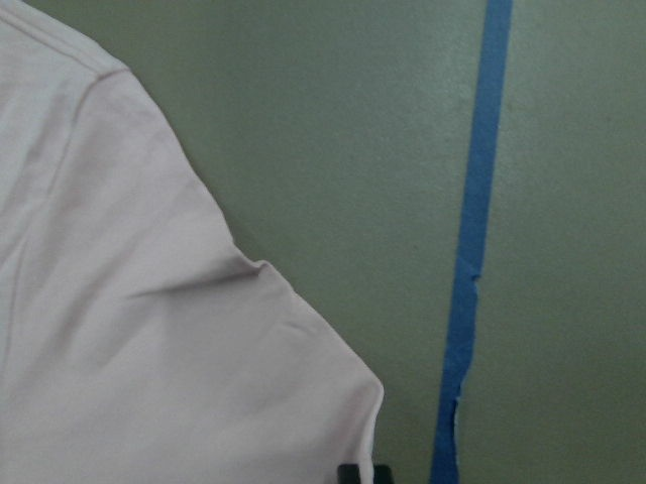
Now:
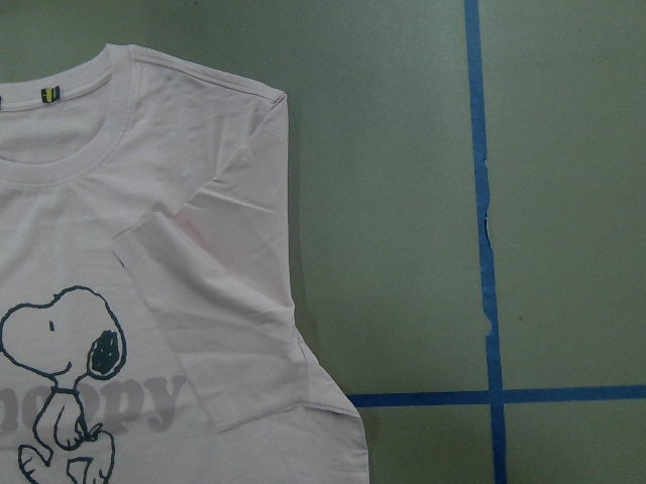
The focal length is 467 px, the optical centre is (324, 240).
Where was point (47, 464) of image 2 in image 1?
out of view
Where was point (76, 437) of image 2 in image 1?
out of view
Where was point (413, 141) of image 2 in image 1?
[347, 213]
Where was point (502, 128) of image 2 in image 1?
[519, 226]
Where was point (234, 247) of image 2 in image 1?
out of view
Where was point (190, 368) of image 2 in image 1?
out of view
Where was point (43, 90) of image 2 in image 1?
out of view
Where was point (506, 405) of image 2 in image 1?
out of view
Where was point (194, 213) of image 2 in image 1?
out of view
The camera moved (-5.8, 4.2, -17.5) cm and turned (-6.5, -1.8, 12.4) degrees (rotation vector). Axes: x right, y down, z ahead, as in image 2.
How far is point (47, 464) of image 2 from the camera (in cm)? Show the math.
Match in image 1: out of view, so can't triangulate
Estimated depth ≈ 38.5 cm
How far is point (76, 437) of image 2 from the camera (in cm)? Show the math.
Match in image 1: out of view, so can't triangulate
Estimated depth ≈ 38.2 cm
